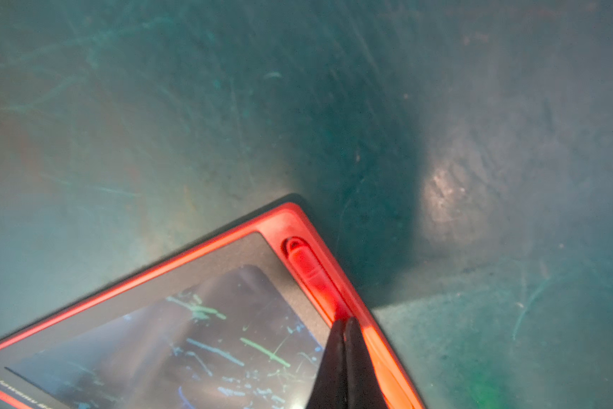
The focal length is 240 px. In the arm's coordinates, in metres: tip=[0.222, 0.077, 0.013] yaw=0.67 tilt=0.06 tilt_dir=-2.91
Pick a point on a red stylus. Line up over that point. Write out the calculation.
Red stylus: at (312, 273)
Spot straight below the gripper: (342, 321)
Error right in the image ≈ -0.011 m
Error up in the image ≈ 0.026 m
Image right, in the arm's axes = (cos(yaw), sin(yaw)) = (cos(0.67), sin(0.67)) = (0.784, 0.621)
Image up, in the arm's axes = (-sin(yaw), cos(yaw)) = (-0.621, 0.784)
Move = error right * image right + error up * image up = -0.011 * (0.784, 0.621) + 0.026 * (-0.621, 0.784) = (-0.025, 0.014) m
New position = tip + move = (0.222, 0.077) + (-0.025, 0.014) = (0.197, 0.091) m
Length of the move = sqrt((-0.025)^2 + 0.014^2) = 0.029 m
Lined up before moving (within 0.02 m)? 0.029 >= 0.02, so no
